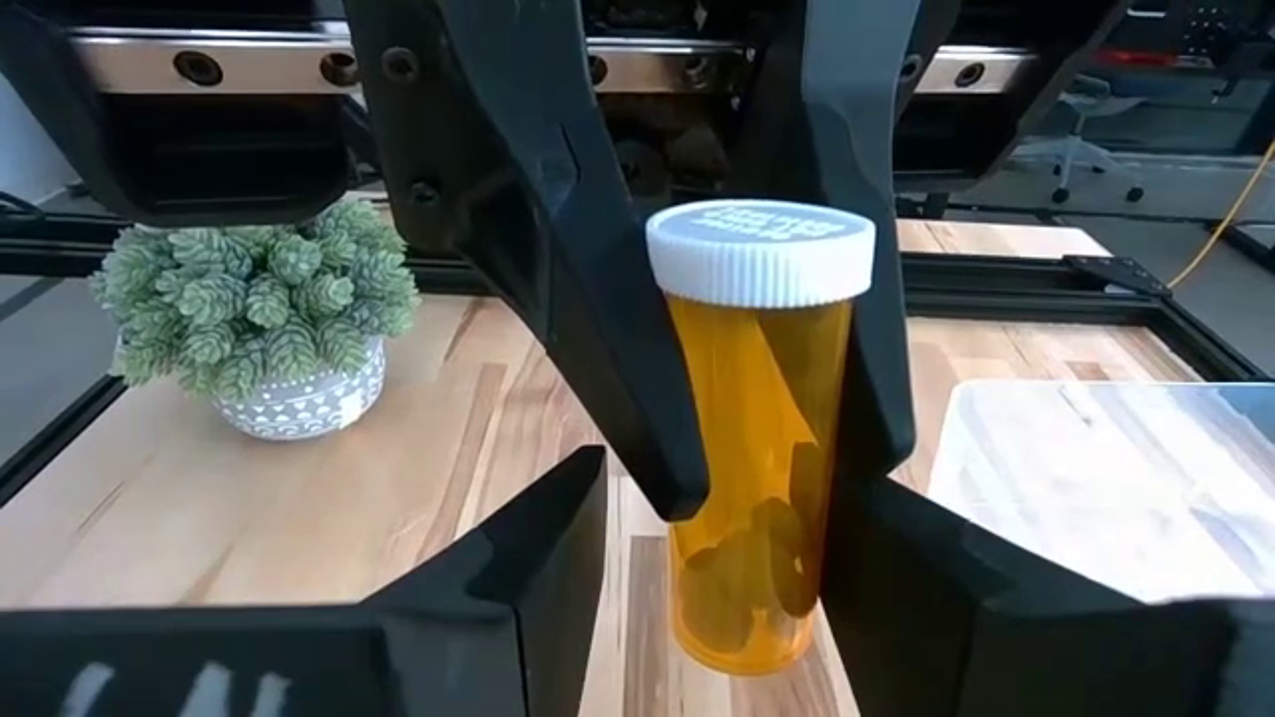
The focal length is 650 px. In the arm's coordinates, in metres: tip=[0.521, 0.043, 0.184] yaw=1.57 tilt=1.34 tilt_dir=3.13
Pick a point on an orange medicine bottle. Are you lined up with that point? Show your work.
Orange medicine bottle: pixel (760, 261)
Spot straight below the gripper: (717, 467)
Offset right in the image ≈ -0.002 m
Offset up in the image ≈ -0.018 m, ignoring height (the point only appears above the landing spot because of the viewpoint)
Image right, in the arm's axes = (cos(yaw), sin(yaw)) = (cos(1.57), sin(1.57)) = (0.001, 1.000)
Image up, in the arm's axes = (-sin(yaw), cos(yaw)) = (-1.000, 0.001)
Move = offset right × image right + offset up × image up = -0.002 × (0.001, 1.000) + (-0.018) × (-1.000, 0.001) = (0.018, -0.002) m
Goal = tip + move = (0.521, 0.043) + (0.018, -0.002) = (0.539, 0.041) m
Length of the move = √(0.018² + (-0.002)²) = 0.018 m
Lined up (within 0.02 m)? 0.018 < 0.02, so yes
